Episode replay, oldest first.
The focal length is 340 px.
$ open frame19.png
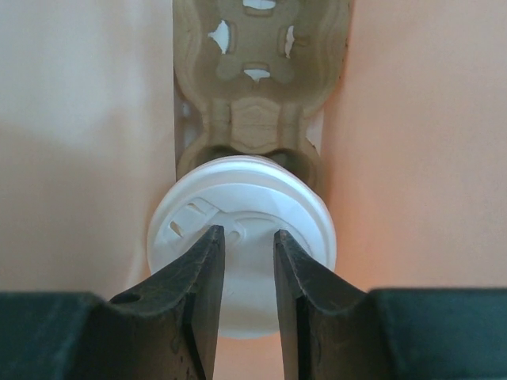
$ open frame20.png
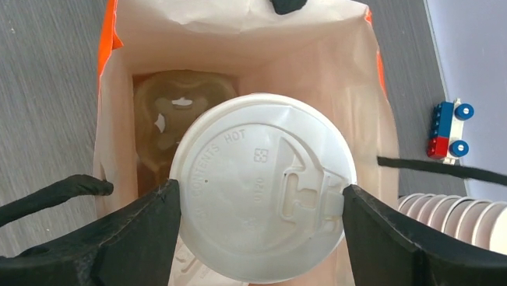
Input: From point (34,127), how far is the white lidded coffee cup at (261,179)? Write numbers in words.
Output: thirty centimetres
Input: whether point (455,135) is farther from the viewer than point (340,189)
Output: yes
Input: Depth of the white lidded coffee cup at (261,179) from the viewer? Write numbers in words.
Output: fifteen centimetres
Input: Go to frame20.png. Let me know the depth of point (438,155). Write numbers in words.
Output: fifty-five centimetres
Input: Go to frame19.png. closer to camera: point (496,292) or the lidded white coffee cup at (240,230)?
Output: point (496,292)
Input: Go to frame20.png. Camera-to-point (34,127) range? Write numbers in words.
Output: thirty-four centimetres
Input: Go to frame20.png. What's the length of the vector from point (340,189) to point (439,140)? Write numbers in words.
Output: forty-nine centimetres
